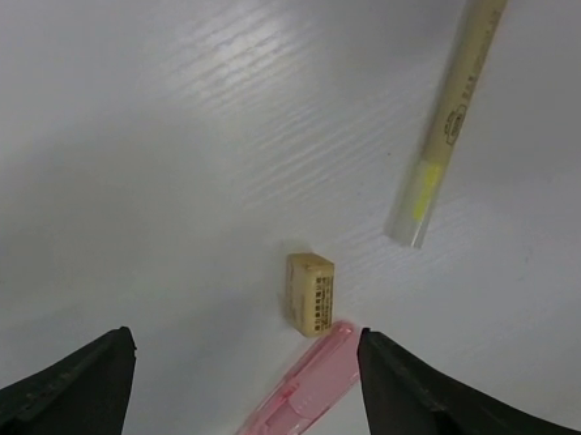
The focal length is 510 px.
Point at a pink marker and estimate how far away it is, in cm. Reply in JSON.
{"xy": [324, 374], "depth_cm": 24.4}
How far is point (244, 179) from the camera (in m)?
0.218
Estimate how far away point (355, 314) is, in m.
0.246
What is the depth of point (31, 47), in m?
0.189
